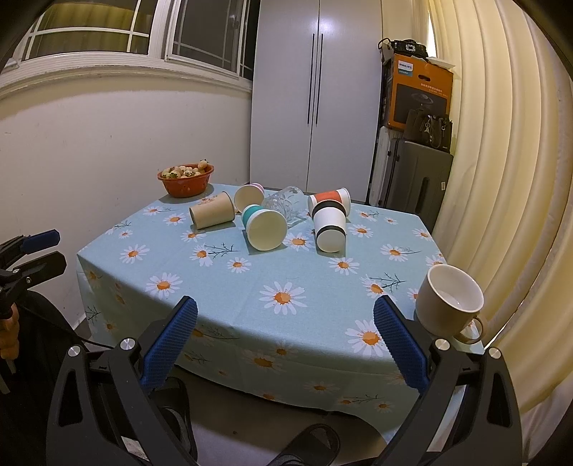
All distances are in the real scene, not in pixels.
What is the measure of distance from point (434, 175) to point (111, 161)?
1.569 m

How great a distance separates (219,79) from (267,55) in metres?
0.589

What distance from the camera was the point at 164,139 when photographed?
857mm

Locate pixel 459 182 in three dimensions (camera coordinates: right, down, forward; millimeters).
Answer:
(983, -311, 907)

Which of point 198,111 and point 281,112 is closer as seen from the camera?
point 198,111

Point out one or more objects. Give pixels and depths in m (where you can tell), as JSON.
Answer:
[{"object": "clear glass", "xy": [284, 203]}, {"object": "black-and-white cup", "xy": [330, 228], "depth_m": 0.381}, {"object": "teal-banded cup", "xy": [264, 227], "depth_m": 0.385}, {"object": "beige mug", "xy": [448, 301]}, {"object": "curtain", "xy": [501, 179]}, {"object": "blue daisy tablecloth", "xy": [251, 287], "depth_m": 0.318}]

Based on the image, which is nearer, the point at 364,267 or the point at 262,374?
the point at 262,374

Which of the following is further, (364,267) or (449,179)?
(449,179)

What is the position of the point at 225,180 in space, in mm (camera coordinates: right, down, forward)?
(-432, -425, 1555)

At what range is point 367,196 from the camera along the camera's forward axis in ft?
5.610

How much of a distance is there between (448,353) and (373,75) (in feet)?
5.952

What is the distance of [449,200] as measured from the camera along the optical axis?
99.5 centimetres

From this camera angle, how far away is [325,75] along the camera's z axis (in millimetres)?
1310

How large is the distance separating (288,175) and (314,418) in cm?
168.8

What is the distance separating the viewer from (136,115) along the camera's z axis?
0.638 m

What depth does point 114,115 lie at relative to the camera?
0.536 metres

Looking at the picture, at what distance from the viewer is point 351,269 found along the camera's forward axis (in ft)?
1.203

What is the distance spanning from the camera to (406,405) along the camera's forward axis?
0.257 metres
